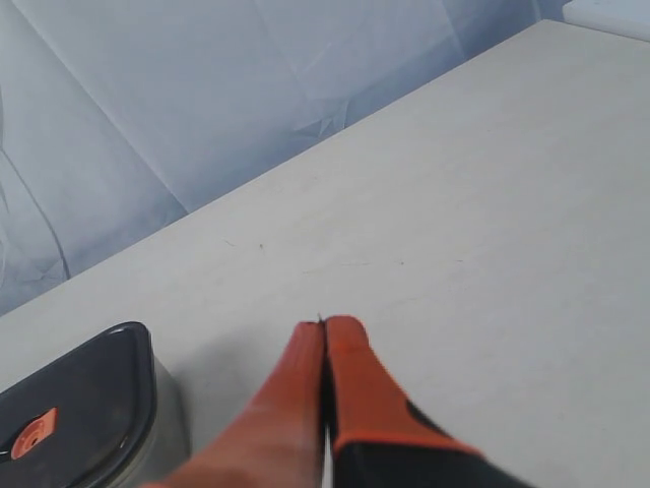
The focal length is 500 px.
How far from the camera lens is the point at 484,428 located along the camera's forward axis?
27.6 centimetres

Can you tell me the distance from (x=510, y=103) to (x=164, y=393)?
436 millimetres

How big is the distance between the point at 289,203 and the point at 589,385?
38.3cm

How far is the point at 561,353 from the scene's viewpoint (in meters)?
0.29

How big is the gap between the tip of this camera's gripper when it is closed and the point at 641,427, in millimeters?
205

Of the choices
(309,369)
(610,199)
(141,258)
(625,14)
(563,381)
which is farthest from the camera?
(141,258)

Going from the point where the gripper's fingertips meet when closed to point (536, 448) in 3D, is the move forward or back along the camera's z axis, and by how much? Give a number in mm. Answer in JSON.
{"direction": "forward", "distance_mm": 136}

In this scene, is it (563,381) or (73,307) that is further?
(73,307)

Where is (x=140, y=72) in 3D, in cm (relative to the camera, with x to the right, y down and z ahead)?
(-24.4, -20.0, 67.4)

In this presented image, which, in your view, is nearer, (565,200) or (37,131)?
(565,200)

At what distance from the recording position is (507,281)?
1.146 feet

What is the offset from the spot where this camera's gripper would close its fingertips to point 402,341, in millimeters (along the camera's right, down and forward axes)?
(54, 49, 230)

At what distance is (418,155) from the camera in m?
0.54

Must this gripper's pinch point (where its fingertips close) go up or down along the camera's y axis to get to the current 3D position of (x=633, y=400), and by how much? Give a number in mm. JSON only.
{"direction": "down", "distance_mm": 56}

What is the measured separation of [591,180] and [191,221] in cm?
48.2

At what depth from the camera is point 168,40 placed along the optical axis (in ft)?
2.17

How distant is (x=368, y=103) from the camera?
74.2 centimetres

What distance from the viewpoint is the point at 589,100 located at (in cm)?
47.4

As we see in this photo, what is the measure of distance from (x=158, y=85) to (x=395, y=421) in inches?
27.15

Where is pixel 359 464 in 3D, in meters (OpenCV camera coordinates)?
(0.004, 0.030, 0.063)

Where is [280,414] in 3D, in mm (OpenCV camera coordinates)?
(-7, 30, 78)

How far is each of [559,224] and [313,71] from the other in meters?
0.44

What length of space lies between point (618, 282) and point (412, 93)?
423 millimetres

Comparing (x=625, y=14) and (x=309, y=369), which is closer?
(x=309, y=369)

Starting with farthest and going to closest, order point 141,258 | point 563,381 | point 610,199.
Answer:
point 141,258, point 610,199, point 563,381

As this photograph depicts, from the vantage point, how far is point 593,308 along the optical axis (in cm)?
30.3

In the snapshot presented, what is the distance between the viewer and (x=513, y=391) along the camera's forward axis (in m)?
0.28
